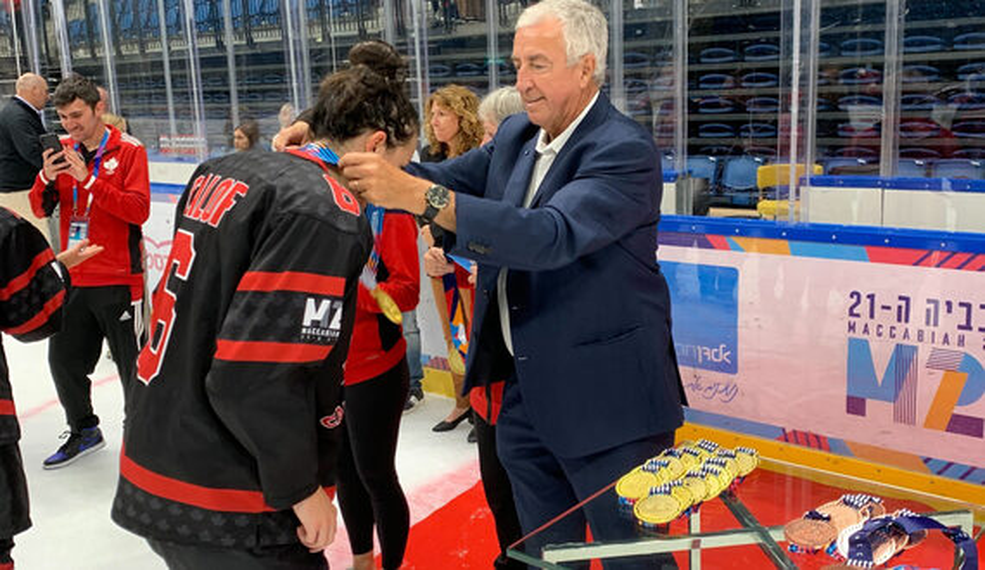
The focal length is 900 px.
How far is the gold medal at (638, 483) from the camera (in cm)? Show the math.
Edges: (619, 497), (655, 473)
True size ≈ 7.5 cm
Size in the image = √((655 − 619)² + (497 − 473)²) = 43 px
Depth = focal length × true size ÷ size in the image = 900 × 7.5 ÷ 43 = 157.0 cm
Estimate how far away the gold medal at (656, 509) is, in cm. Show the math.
Edges: (632, 509), (686, 509)
True size ≈ 8.7 cm
Size in the image = 686 − 632 = 54 px
Depth = focal length × true size ÷ size in the image = 900 × 8.7 ÷ 54 = 145.0 cm
